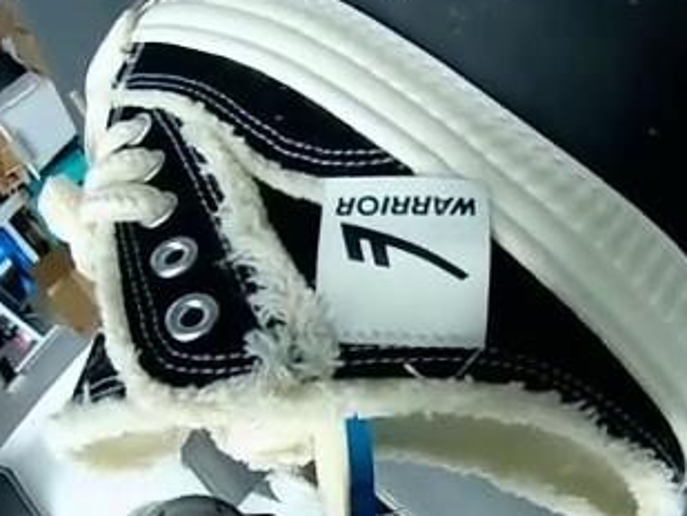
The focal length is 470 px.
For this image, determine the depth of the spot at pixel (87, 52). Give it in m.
Roughly 0.285 meters.
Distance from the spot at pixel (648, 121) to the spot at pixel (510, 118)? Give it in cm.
Roughly 3.3 centimeters.
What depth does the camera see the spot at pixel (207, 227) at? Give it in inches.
Roughly 4.1 inches.
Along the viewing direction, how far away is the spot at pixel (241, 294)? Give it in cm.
Roughly 9.1 centimeters.
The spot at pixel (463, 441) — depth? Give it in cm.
Roughly 12.2 centimeters.
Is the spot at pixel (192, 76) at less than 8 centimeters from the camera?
No.
